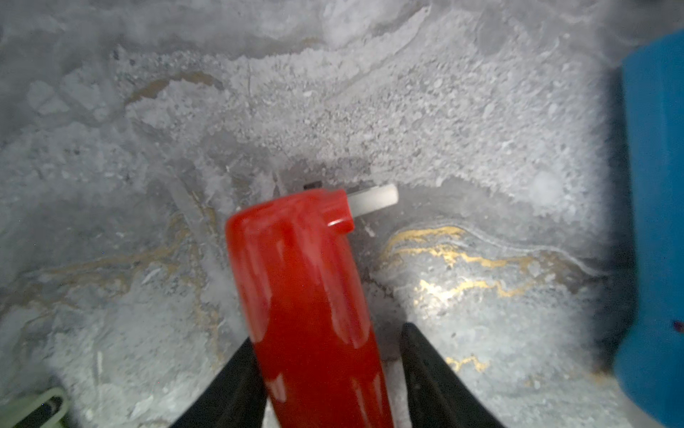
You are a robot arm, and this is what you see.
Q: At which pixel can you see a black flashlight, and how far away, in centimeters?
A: This image doesn't seem to have a black flashlight in it.
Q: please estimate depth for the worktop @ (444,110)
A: The depth is 8.5 cm.
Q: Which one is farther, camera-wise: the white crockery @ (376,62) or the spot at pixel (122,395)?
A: I can't see the white crockery here.
